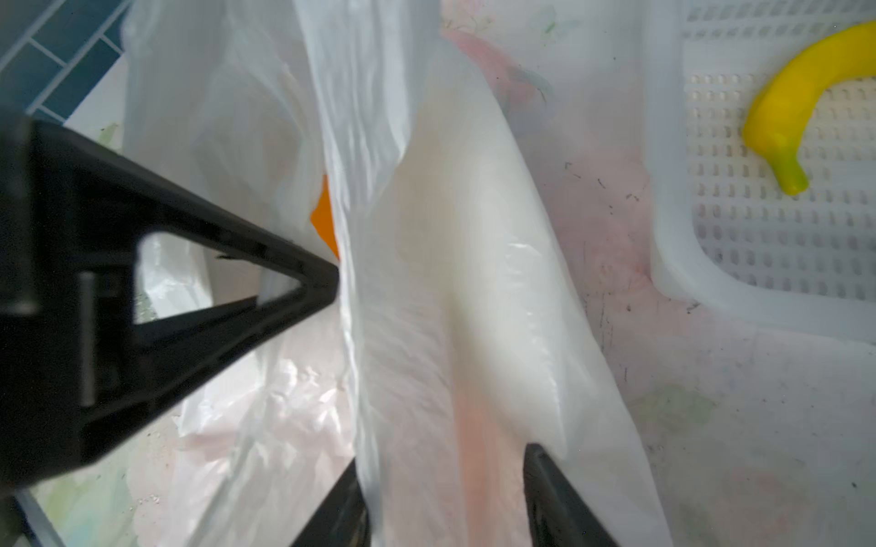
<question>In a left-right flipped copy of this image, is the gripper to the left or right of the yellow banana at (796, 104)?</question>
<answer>right</answer>
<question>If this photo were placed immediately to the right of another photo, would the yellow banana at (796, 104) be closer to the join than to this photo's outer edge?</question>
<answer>no</answer>
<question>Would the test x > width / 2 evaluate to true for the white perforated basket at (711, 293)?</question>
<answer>yes</answer>
